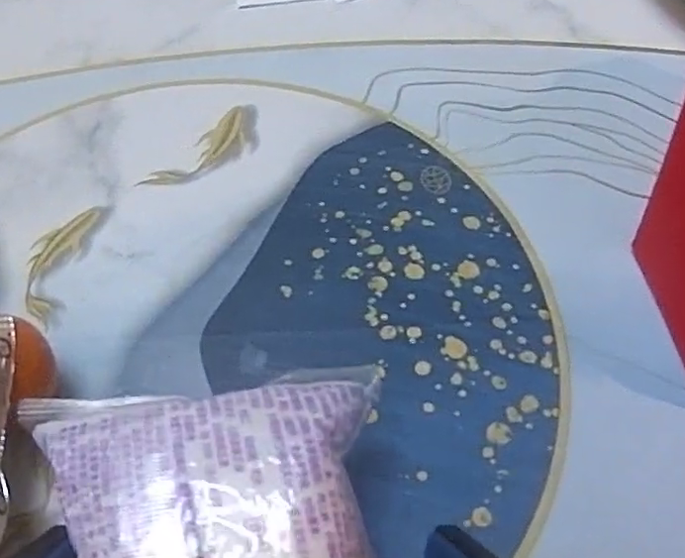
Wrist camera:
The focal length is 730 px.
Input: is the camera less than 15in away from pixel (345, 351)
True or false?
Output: True
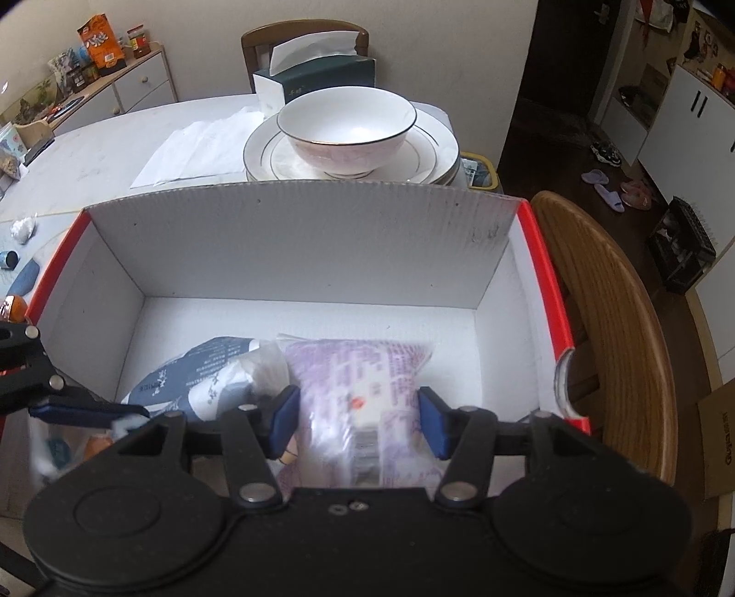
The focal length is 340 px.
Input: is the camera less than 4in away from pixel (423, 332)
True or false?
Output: False
